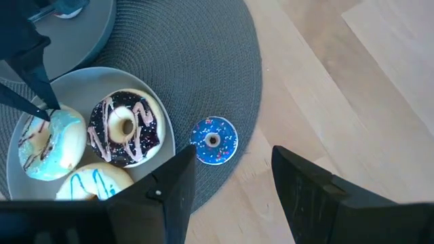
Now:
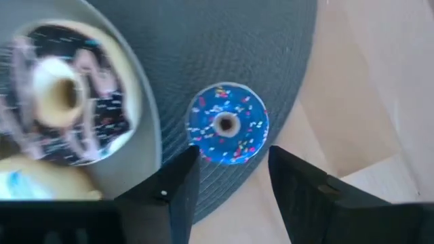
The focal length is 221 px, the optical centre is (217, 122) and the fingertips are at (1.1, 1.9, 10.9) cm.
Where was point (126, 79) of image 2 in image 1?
[157, 116]
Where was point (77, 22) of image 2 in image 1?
[134, 88]
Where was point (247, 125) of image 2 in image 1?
[223, 138]
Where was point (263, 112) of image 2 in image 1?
[232, 131]
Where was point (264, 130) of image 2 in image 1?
[234, 141]
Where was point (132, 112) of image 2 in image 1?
[160, 134]
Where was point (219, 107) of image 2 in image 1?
[207, 129]
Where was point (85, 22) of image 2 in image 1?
[137, 89]
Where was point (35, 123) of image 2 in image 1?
[109, 141]
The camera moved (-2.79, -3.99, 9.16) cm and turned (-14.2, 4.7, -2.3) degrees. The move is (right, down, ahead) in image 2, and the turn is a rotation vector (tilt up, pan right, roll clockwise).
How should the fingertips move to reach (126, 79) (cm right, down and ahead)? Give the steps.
Same point in image 1: (157, 116)
Lens distortion: small
Corrected for the turn = (157, 116) rotated by (14.2, -4.7, 2.3) degrees = (136, 56)
Disparity in y = 56 − 79 = -23 px
Pixels from centre = 56 − 122 = -66 px
Depth = (focal length × move down − pixels from centre × move ahead) ÷ disparity = (221 × (-3.99) − (-66) × 9.16) ÷ (-23) = (-881.79 − (-604.56)) ÷ (-23) = -277.23 ÷ (-23) = 12.1 cm
Right of the camera = (x − centre x) × depth ÷ focal length = (126 − 217) × 12.1 ÷ 221 = -5.0 cm
Down from the camera = (y − centre y) × depth ÷ focal length = (79 − 122) × 12.1 ÷ 221 = -2.4 cm
From the fingertips = (right, down, depth) − fingertips = (-5.0, -2.4, 12.1) − (1.1, 1.9, 10.9) = (-6.1, -4.3, 1.2) cm
If I closed now, would that point be between the fingertips? no
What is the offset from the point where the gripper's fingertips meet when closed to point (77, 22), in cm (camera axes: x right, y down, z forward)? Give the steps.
Same point in image 1: (134, 88)
Lens distortion: small
Corrected for the turn = (134, 88) rotated by (14.2, -4.7, 2.3) degrees = (108, 22)
Disparity in x = 108 − 77 = 31 px
Pixels from centre = 108 − 217 = -109 px
Depth = (focal length × move right − pixels from centre × move ahead) ÷ disparity = (221 × (-2.79) − (-109) × 9.16) ÷ 31 = (-616.59 − (-998.44)) ÷ 31 = 381.85 ÷ 31 = 12.3 cm
Right of the camera ≈ -7.9 cm
Down from the camera ≈ -5.7 cm
From the fingertips = (right, down, depth) − fingertips = (-7.9, -5.7, 12.3) − (1.1, 1.9, 10.9) = (-9.0, -7.6, 1.4) cm
If I closed now, would that point be between the fingertips? no
